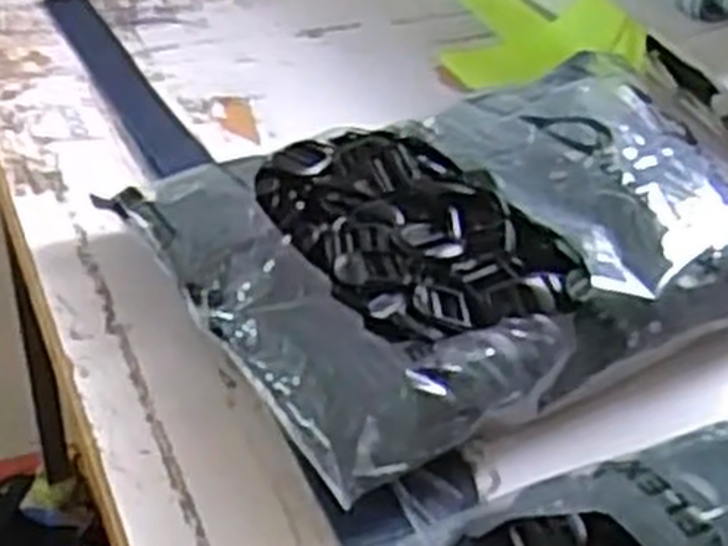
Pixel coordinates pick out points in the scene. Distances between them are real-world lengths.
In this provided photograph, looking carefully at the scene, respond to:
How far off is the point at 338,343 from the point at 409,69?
406 mm

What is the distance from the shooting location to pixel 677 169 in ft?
2.163

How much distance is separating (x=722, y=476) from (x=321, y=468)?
17.9 cm

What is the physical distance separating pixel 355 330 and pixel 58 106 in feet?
1.229

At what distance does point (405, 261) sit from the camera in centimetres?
57.0

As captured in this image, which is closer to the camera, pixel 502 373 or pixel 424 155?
pixel 502 373

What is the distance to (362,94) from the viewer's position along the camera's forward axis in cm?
85.2

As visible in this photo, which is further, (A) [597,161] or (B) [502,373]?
(A) [597,161]

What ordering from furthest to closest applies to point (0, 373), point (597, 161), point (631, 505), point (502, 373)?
1. point (0, 373)
2. point (597, 161)
3. point (502, 373)
4. point (631, 505)

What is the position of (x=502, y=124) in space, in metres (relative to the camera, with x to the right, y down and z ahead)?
(0.088, -0.095, 0.686)

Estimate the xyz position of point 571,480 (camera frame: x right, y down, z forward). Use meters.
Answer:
(0.095, 0.095, 0.489)

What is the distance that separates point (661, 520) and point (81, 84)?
565 mm

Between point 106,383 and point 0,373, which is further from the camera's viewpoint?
point 0,373

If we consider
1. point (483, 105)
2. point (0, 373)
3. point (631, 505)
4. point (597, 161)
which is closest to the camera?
point (631, 505)

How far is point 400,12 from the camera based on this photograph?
3.203 ft

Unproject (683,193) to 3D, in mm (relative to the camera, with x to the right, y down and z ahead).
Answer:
(192, -48, 645)

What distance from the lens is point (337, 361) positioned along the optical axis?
1.706ft

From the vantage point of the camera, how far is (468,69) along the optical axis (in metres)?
0.872

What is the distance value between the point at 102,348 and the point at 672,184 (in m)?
0.347

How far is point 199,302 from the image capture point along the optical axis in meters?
0.590

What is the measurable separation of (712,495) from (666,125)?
1.007 feet

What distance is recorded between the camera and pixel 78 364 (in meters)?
0.580

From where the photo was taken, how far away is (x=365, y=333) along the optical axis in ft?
1.748
